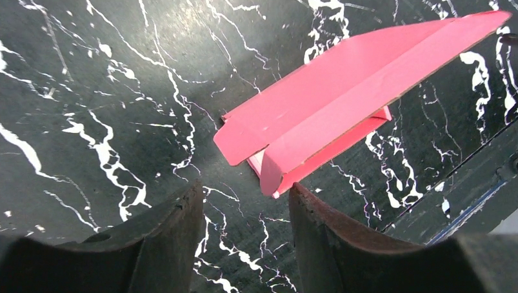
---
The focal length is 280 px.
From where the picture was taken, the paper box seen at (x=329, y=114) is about 135 mm away.
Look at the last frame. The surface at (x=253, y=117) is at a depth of 184 mm.
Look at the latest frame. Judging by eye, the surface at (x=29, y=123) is 191 mm from the camera.
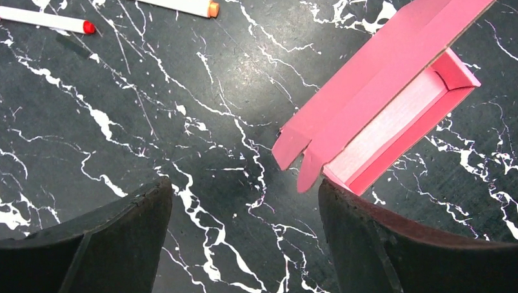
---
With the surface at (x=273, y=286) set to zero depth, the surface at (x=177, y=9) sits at -36 mm.
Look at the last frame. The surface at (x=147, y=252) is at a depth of 111 mm.
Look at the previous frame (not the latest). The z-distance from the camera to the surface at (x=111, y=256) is 46 mm.
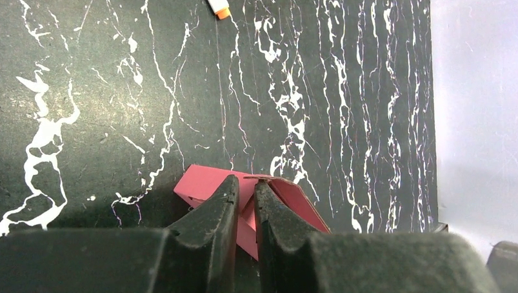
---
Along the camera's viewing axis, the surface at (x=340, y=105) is 362 mm out.
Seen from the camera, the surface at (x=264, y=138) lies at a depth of 266 mm.
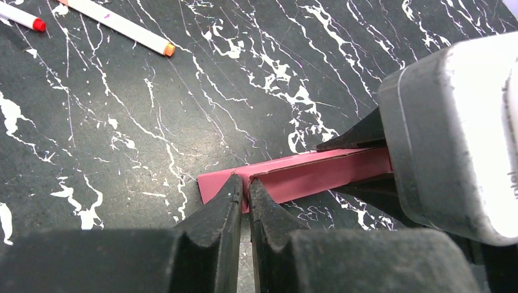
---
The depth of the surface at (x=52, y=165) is 195 mm.
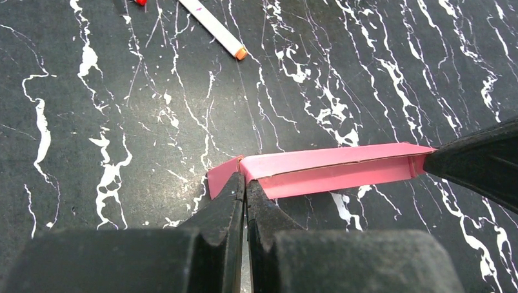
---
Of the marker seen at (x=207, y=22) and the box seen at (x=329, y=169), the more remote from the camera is the marker.
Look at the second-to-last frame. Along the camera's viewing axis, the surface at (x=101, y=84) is 223 mm out.
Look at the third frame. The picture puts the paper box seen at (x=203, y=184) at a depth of 183 mm.
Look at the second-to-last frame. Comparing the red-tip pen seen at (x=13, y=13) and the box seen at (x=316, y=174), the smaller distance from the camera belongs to the box.
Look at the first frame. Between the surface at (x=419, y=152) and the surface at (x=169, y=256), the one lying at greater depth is the surface at (x=419, y=152).
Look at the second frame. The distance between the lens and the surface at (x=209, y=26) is 223 mm.
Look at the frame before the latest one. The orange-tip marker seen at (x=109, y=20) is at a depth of 233 mm.
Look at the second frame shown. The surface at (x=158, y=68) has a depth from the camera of 226 mm.
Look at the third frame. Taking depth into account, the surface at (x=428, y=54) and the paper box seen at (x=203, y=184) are 629 mm apart.
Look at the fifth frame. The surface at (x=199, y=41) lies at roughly 258 mm from the camera.
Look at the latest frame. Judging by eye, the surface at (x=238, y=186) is 125 mm from the camera.
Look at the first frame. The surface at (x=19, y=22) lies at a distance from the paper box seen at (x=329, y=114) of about 206 mm.
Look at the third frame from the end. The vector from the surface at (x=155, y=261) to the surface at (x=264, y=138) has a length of 233 mm.
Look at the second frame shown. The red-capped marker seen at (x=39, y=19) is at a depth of 212 mm.
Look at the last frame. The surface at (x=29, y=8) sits 214 mm from the camera.
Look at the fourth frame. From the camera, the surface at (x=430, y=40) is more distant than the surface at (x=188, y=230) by 327 mm.
